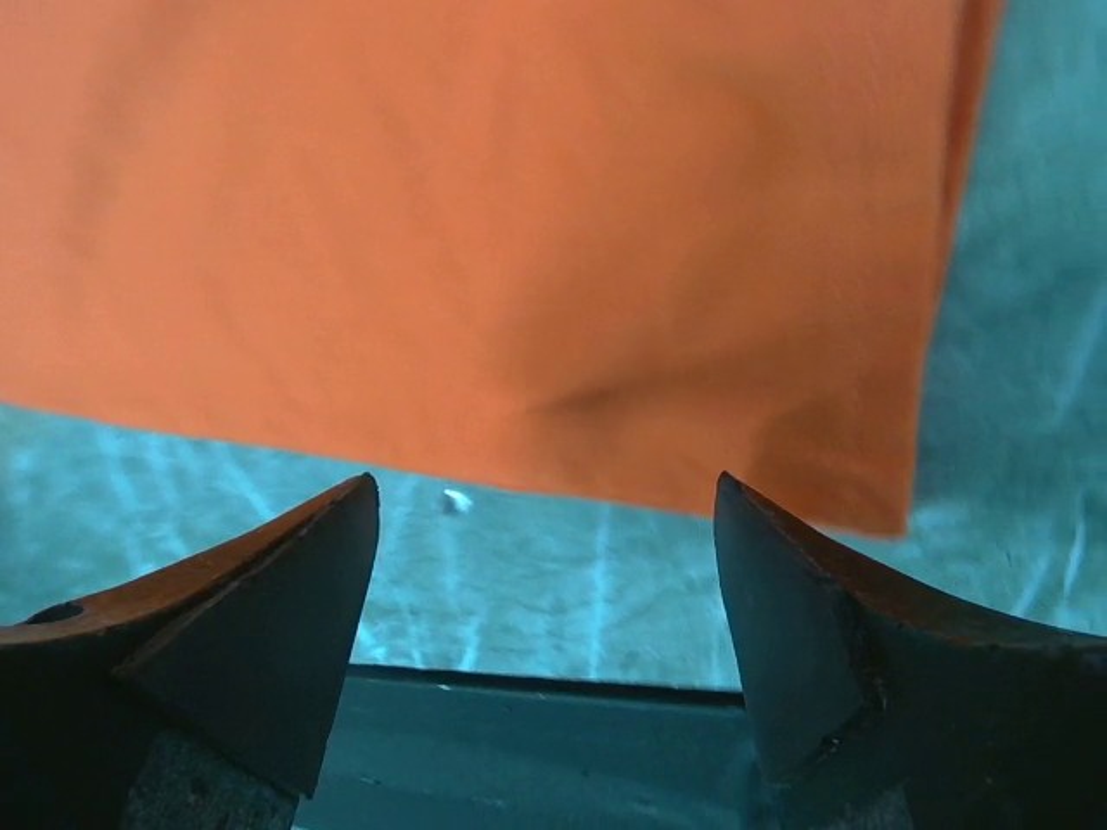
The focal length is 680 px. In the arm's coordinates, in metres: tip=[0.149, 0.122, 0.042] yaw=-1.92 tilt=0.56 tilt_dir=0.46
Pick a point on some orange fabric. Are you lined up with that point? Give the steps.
Orange fabric: pixel (601, 249)
Spot straight below the gripper: (596, 433)
Gap right in the picture ≈ 0.001 m
Gap up in the picture ≈ 0.047 m
Picture right, in the arm's axes = (cos(yaw), sin(yaw)) = (cos(-1.92), sin(-1.92)) = (-0.342, -0.940)
Picture up, in the arm's axes = (-sin(yaw), cos(yaw)) = (0.940, -0.342)
Move = gap right · picture right + gap up · picture up = 0.001 · (-0.342, -0.940) + 0.047 · (0.940, -0.342) = (0.044, -0.017) m
Goal = tip + move = (0.149, 0.122) + (0.044, -0.017) = (0.193, 0.105) m
Length of the move = √(0.044² + (-0.017)²) = 0.047 m
Lined up (within 0.02 m)? 0.047 ≥ 0.02, so no
